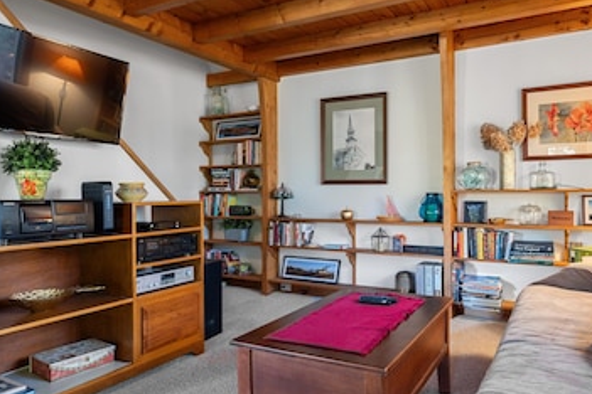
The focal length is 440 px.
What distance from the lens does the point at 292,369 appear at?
4.88ft

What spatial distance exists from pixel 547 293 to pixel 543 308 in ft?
0.90

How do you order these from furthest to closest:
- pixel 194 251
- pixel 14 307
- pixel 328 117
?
pixel 328 117, pixel 194 251, pixel 14 307

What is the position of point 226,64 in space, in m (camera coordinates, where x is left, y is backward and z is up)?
(0.60, -4.05, 1.20)

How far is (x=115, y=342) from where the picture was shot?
2.57 metres

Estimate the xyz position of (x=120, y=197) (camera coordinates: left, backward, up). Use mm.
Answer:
(974, -2568, -5)

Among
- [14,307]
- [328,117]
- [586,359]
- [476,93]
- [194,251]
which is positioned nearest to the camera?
[586,359]

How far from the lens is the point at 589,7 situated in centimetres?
311

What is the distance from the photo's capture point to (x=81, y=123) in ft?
8.88

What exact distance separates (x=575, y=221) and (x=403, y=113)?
1650 millimetres

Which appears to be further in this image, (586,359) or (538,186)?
(538,186)

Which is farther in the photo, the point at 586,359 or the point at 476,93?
the point at 476,93

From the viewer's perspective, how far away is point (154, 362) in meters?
2.57

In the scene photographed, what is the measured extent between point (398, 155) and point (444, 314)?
6.95 feet

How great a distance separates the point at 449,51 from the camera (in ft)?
11.3

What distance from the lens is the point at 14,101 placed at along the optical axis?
2367 millimetres

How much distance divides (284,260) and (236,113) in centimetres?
156

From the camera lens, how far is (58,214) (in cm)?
220

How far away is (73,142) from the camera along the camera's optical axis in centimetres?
281

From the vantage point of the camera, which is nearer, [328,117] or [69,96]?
[69,96]

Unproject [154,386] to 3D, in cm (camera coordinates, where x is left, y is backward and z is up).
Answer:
(73, -238, -100)

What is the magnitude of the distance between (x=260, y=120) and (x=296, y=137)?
1.27 feet

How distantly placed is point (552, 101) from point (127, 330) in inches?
133
